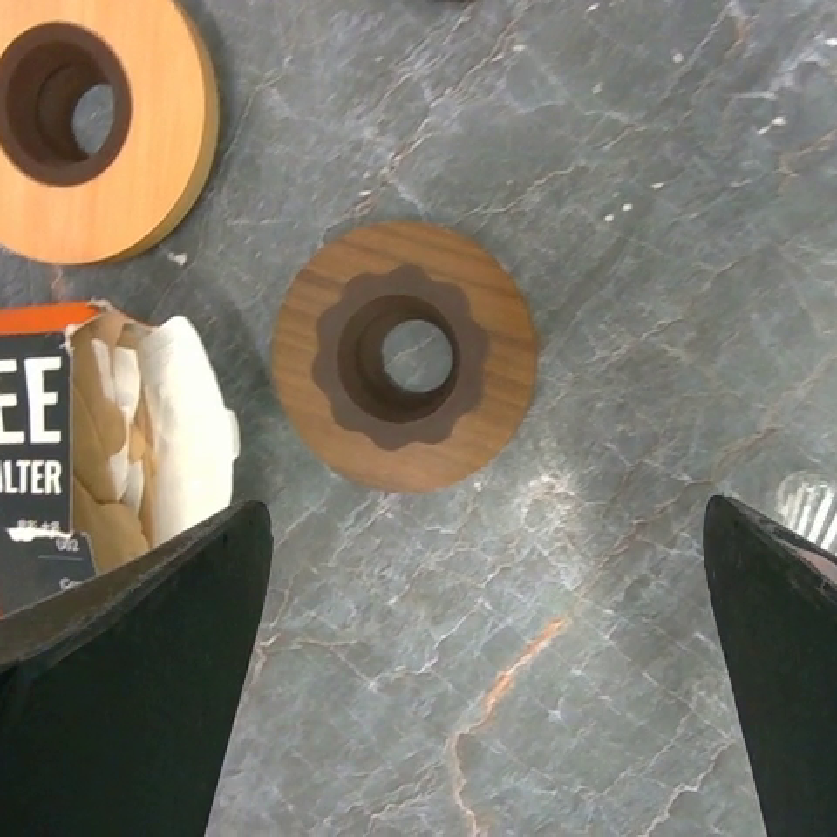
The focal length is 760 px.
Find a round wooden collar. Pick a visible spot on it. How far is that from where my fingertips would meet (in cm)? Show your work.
Where the fingertips would meet: pixel (483, 515), depth: about 14.9 cm
Round wooden collar: pixel (401, 271), depth: about 27.2 cm
Forward = object depth - fingertip depth = 27.2 - 14.9 = 12.3 cm
Right of the fingertips: about -3.1 cm
Down from the fingertips: about -7.3 cm
Straight-line distance = sqrt(forward^2 + right^2 + down^2) = sqrt(12.3^2 + (-3.1)^2 + (-7.3)^2) = 14.6 cm
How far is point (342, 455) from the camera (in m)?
0.28
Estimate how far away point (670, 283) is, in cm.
28.3
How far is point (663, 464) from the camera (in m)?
0.29
